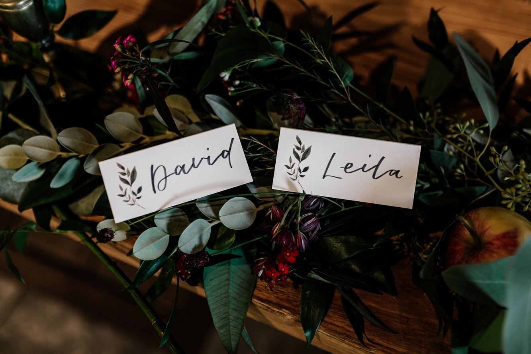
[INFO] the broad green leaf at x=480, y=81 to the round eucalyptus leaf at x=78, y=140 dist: 26.6 centimetres
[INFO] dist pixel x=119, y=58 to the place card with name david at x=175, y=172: 8.0 centimetres
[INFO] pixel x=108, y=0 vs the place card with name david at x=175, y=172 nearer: The place card with name david at x=175, y=172
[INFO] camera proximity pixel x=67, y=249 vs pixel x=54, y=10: Pixel x=54, y=10
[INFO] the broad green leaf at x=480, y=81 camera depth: 24.4 centimetres
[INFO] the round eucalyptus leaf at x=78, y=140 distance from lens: 25.6 centimetres
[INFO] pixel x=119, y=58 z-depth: 23.9 centimetres
